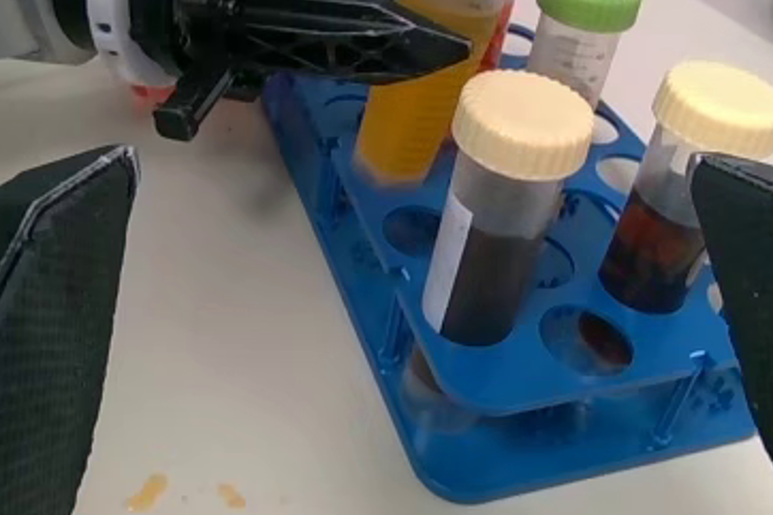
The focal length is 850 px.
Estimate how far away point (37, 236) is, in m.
0.072
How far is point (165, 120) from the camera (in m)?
0.269
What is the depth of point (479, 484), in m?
0.243
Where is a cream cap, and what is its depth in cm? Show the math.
Pixel: (522, 125)
Opposite edges: (457, 107), (589, 144)
Size in pixels = sqrt((589 - 457)**2 + (144 - 107)**2) = 137 px
True size ~ 3.3 cm
Depth = focal length * true size / size in pixels = 850 * 3.3 / 137 = 20.5 cm
